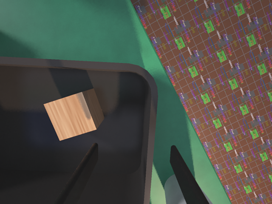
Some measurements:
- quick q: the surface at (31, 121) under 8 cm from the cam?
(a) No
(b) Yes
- (a) No
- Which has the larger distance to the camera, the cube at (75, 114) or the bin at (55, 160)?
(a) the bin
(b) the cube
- (a) the bin
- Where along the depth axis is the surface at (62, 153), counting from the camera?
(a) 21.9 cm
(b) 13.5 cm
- (a) 21.9 cm
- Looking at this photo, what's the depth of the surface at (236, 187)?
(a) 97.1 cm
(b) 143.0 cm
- (a) 97.1 cm
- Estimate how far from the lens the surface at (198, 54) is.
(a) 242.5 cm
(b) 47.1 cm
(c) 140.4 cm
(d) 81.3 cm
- (d) 81.3 cm
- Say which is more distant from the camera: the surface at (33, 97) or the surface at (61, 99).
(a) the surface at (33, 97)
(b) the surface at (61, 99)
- (a) the surface at (33, 97)
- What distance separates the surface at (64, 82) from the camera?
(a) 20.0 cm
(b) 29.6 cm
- (a) 20.0 cm
